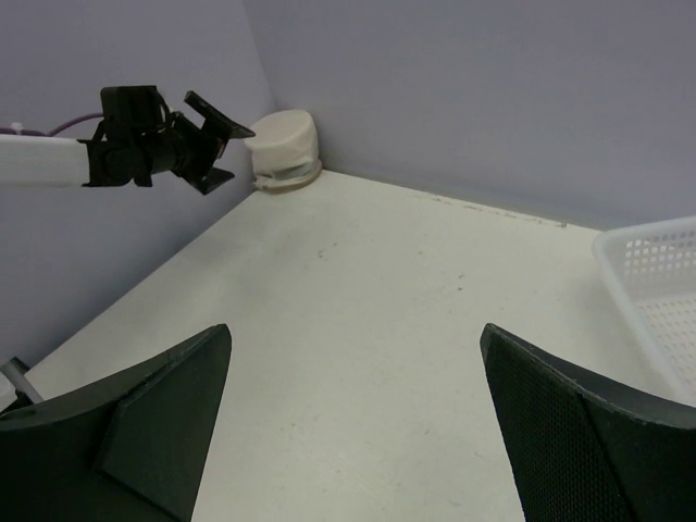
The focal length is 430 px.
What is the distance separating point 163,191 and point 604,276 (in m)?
0.798

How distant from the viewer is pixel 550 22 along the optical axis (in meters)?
0.566

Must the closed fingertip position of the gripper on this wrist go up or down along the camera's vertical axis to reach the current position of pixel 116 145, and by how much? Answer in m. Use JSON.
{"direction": "up", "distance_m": 0.173}

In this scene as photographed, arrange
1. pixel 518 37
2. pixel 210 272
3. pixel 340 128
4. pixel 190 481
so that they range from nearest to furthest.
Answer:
pixel 190 481
pixel 518 37
pixel 210 272
pixel 340 128

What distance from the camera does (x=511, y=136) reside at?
0.708m

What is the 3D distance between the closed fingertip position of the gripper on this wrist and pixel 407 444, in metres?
0.400

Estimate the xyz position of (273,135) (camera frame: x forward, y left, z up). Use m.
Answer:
(0.932, 0.182, 0.289)

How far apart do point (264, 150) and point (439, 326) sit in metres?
0.560

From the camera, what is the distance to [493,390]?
13.5 cm

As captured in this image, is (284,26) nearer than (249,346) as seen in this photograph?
No

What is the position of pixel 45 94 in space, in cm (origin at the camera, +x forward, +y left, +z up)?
(66.6, 49.1, 27.4)

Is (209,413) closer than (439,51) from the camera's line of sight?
Yes

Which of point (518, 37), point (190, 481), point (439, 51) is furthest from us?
point (439, 51)

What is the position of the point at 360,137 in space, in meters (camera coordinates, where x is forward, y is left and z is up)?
(0.925, -0.008, 0.282)

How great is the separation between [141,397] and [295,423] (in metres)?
0.493

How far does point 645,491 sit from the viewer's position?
0.064 metres

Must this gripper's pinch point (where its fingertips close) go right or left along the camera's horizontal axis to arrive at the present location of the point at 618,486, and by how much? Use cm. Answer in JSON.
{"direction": "right", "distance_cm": 4.5}

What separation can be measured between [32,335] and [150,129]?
469 millimetres

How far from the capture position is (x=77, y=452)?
0.068m

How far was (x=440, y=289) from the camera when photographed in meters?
0.658

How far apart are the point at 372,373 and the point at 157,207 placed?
1.919 feet

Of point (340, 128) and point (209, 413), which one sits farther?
point (340, 128)

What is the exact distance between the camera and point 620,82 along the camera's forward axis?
1.845 ft

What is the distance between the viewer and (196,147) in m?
0.659

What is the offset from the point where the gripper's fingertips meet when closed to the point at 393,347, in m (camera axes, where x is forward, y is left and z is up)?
(0.451, -0.052, -0.094)

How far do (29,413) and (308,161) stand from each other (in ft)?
3.025

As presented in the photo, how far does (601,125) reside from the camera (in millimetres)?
611
